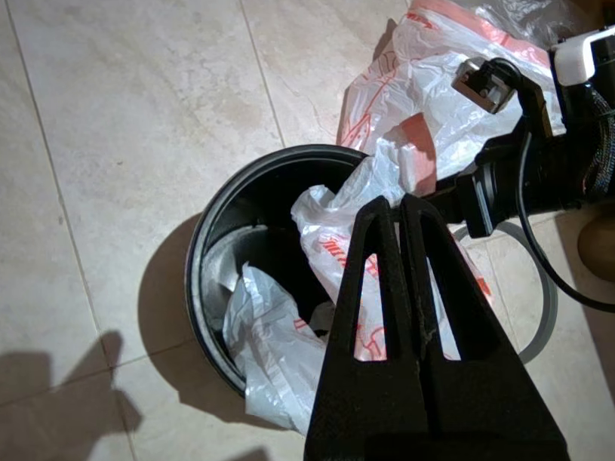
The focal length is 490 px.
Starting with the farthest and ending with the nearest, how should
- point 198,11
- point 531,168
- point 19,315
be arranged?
point 198,11
point 19,315
point 531,168

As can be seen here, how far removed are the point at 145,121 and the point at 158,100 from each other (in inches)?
1.49

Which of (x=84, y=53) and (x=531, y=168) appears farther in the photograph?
(x=84, y=53)

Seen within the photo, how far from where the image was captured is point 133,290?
663 mm

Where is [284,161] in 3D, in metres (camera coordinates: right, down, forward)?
(-0.020, -0.063, 0.454)

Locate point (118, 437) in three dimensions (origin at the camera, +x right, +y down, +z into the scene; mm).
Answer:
(-235, 259, 632)

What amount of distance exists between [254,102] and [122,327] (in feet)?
1.22

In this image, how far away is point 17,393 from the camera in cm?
60.9

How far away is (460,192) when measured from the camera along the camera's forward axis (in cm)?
35.9

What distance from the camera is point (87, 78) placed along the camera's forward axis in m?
0.69

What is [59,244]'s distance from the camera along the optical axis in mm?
645

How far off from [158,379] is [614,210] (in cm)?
82.1

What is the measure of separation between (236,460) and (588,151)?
1.907ft

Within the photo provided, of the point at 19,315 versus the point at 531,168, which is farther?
the point at 19,315

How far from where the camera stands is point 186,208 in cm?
70.0

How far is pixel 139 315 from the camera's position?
661mm

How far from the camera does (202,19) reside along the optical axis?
0.76 m

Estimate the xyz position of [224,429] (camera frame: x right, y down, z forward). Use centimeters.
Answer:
(-11.0, 26.7, 66.9)

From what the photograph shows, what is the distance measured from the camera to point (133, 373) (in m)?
0.65

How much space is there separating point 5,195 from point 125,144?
0.504 ft

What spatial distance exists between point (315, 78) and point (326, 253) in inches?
16.68

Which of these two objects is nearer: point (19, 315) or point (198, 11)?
point (19, 315)

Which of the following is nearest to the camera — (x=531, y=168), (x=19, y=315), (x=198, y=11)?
(x=531, y=168)
